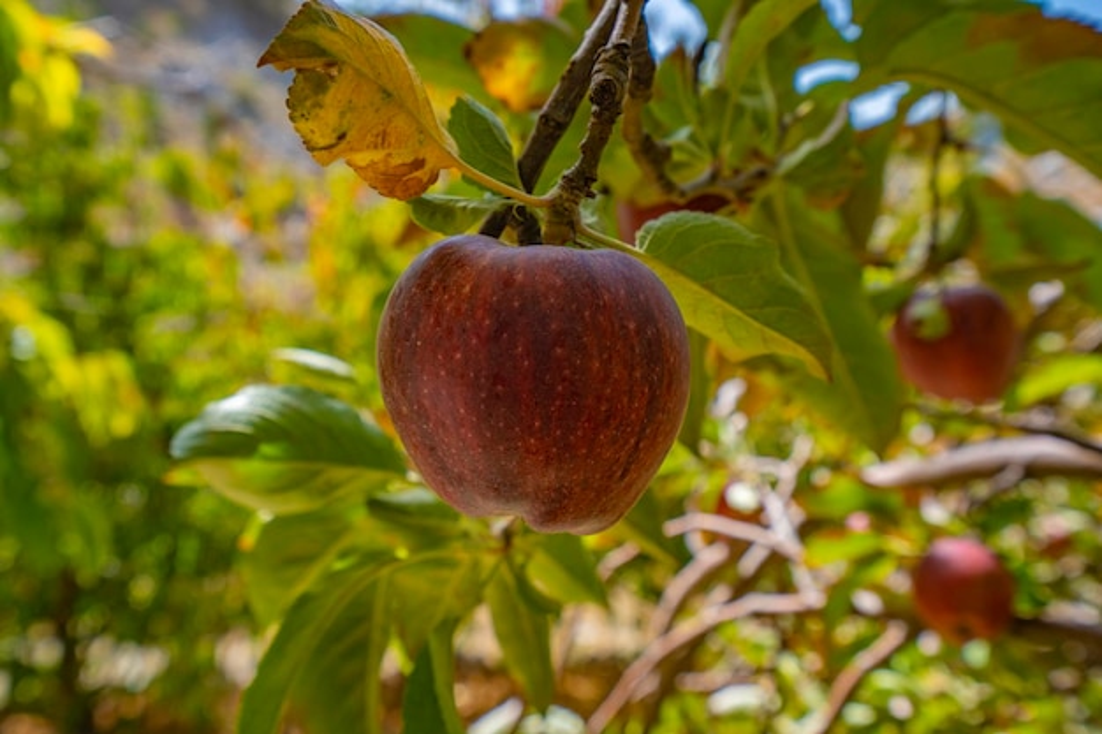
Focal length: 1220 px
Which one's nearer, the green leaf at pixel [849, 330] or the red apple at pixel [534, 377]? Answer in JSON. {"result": "red apple"}
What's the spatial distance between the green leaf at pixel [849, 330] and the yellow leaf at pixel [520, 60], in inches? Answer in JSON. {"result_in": 5.8}
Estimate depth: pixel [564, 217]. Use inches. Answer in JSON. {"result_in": 11.3}
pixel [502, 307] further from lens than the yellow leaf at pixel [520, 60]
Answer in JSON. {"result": false}
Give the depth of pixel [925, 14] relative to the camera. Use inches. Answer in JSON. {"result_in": 15.1}
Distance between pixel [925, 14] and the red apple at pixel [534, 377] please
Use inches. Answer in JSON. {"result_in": 7.8}
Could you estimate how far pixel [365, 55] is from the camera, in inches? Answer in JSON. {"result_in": 10.4}
